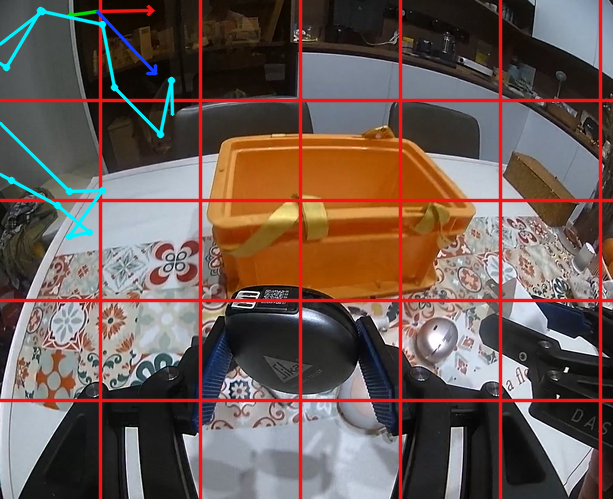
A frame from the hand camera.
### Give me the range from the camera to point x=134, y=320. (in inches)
11.7 inches

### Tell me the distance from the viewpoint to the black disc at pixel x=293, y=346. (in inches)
3.7 inches

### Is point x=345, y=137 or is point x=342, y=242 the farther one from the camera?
point x=345, y=137

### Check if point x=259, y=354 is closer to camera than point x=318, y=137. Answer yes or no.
yes

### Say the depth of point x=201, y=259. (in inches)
15.0 inches

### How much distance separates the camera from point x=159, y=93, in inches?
45.5 inches

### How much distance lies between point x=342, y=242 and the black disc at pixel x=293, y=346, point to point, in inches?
6.9 inches

